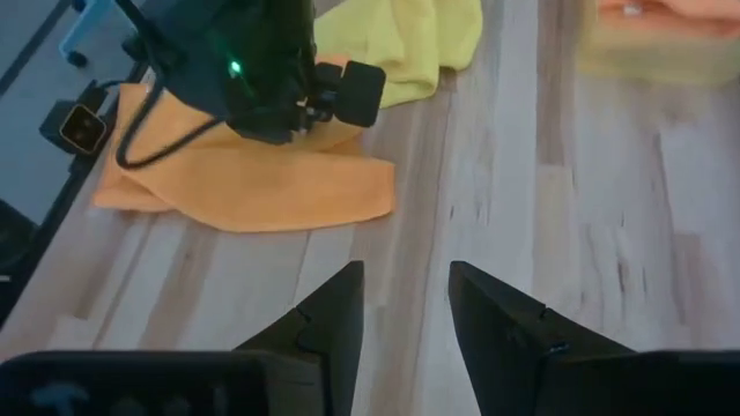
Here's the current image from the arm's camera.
**Question:** how much further does the gripper need to advance to be level with the towel at x=664, y=41
**Answer:** 0.326 meters

**Question:** distance from camera to the cloth at x=412, y=36?
**Answer:** 0.462 meters

**Question:** Please give the horizontal and the vertical move that line up the jaws with the towel at x=664, y=41.
**Answer:** right 0.291 meters and up 0.085 meters

**Question:** Tell me the horizontal and vertical moves to align the end effector with the cloth at x=412, y=36.
**Answer:** right 0.039 meters and up 0.095 meters

